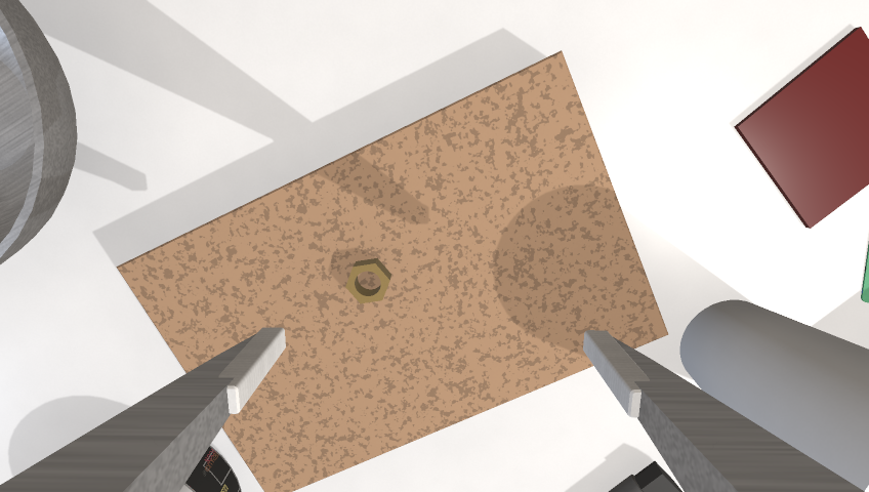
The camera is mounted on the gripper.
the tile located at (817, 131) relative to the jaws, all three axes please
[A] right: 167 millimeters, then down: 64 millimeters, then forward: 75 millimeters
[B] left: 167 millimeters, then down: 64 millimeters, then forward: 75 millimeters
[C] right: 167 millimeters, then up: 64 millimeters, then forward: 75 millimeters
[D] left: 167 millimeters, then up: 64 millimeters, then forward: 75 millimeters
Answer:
[C] right: 167 millimeters, then up: 64 millimeters, then forward: 75 millimeters
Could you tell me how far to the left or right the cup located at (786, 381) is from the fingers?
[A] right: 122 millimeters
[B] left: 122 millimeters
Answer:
[A] right: 122 millimeters
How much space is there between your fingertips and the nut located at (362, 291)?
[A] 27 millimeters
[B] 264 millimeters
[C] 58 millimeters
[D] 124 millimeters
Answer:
[C] 58 millimeters
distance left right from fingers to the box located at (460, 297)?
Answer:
right: 11 millimeters
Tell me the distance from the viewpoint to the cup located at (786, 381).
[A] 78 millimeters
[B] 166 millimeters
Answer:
[B] 166 millimeters
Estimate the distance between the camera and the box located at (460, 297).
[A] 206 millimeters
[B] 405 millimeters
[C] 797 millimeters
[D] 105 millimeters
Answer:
[A] 206 millimeters
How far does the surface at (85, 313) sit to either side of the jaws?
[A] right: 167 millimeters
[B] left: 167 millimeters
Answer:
[B] left: 167 millimeters
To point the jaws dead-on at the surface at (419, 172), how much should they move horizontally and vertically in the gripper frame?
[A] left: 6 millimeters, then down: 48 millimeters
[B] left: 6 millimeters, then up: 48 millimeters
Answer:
[B] left: 6 millimeters, then up: 48 millimeters
